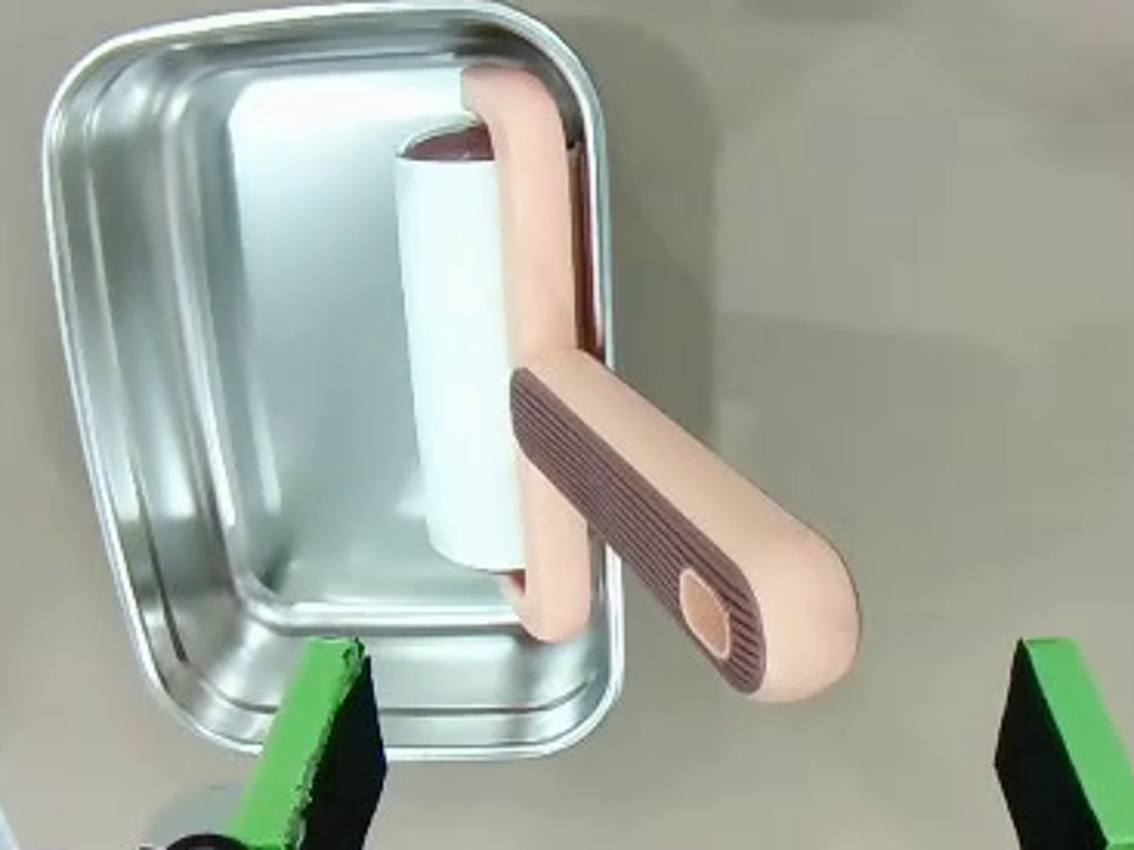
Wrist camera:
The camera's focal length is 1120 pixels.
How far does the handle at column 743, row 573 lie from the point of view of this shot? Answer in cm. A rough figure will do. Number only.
15
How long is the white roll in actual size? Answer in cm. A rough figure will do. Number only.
11
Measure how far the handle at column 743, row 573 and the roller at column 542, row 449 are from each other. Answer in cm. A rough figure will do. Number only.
8
